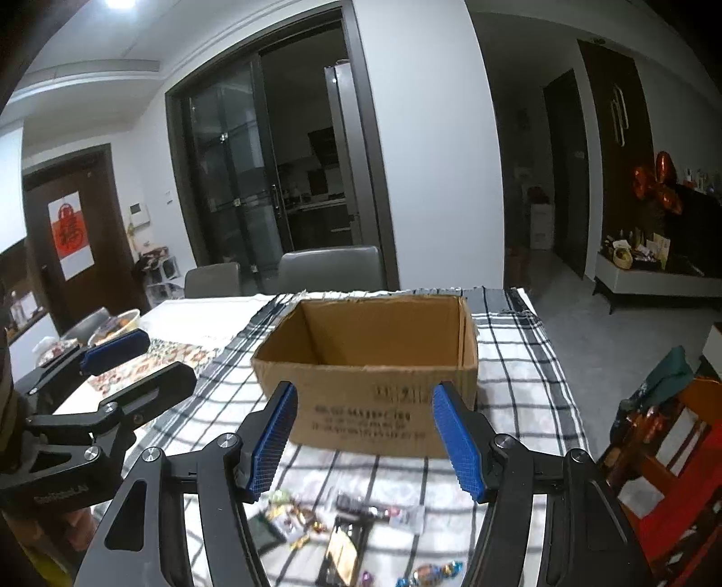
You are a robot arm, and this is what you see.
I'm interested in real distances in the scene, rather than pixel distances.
<question>How far does the spot at (x=221, y=167) sit from the spot at (x=379, y=135)? Say it as you would aloud.</question>
<answer>Four feet</answer>
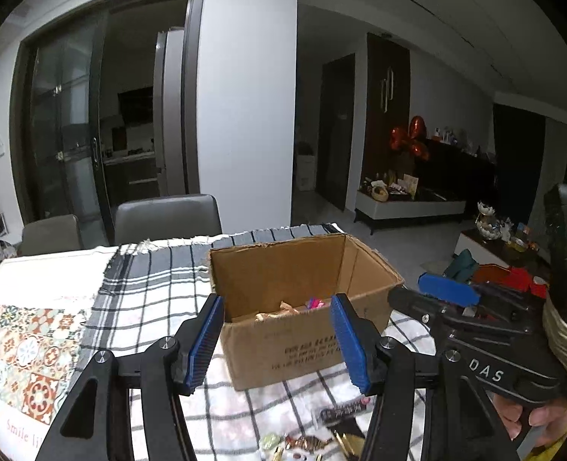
<question>How far does the spot at (x=166, y=270) sit from the spot at (x=433, y=78)? Say it as you would aloud.</question>
<answer>Twelve feet</answer>
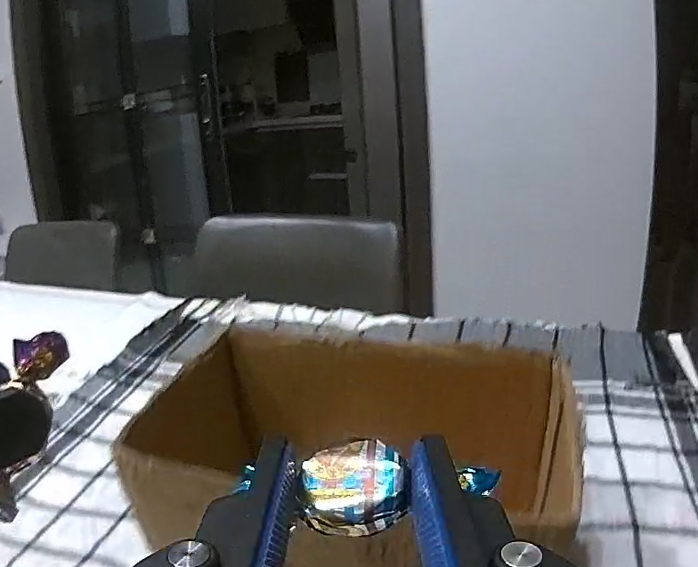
<question>How far does the spot at (x=163, y=510) sit from the spot at (x=557, y=207)? Say it as you would aloud.</question>
<answer>Four feet</answer>
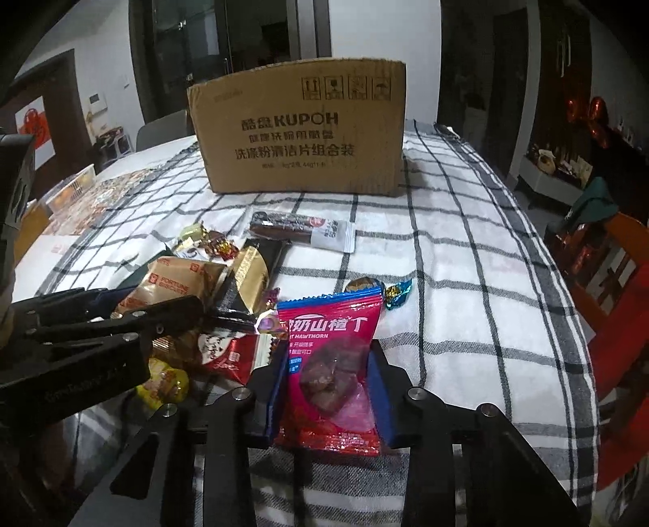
<question>How far does the spot at (x=326, y=477) sit from the spot at (x=458, y=87)? Say it as you would aloud.</question>
<answer>Thirteen feet</answer>
